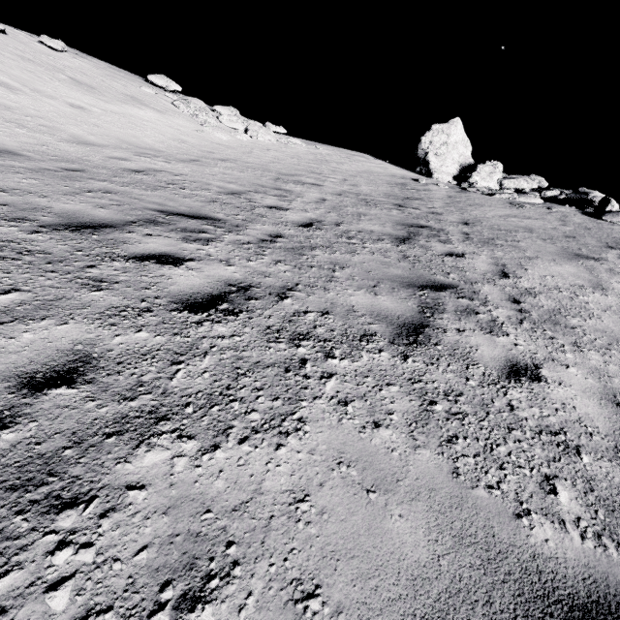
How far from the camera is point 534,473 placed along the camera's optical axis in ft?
6.78

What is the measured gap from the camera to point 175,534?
1.31m

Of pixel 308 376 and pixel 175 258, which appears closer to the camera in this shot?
pixel 308 376

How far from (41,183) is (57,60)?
12465 mm

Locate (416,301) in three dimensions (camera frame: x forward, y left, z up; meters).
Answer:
(4.17, -1.43, 0.11)

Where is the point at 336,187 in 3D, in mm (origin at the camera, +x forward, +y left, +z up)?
(11234, -965, 4441)

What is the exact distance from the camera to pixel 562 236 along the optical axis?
381 inches

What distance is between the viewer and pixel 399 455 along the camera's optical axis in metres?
1.94

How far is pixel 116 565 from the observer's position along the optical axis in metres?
1.18

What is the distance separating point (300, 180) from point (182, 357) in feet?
31.9

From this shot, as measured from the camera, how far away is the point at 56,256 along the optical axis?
10.1ft

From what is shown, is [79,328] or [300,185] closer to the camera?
[79,328]

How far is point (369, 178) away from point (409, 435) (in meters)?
13.6

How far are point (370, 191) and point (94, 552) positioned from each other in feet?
40.6

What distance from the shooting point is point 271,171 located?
10797mm

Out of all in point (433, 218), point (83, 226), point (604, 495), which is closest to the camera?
point (604, 495)

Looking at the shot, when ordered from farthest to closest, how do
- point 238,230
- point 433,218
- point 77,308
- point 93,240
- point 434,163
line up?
1. point 434,163
2. point 433,218
3. point 238,230
4. point 93,240
5. point 77,308

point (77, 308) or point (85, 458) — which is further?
point (77, 308)

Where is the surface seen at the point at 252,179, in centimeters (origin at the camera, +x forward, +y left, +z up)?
(909, 169, 382)

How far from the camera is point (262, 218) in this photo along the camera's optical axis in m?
6.31

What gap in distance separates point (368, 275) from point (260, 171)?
739 cm

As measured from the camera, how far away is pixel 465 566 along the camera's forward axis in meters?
1.46

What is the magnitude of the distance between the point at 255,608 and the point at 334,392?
1324 millimetres
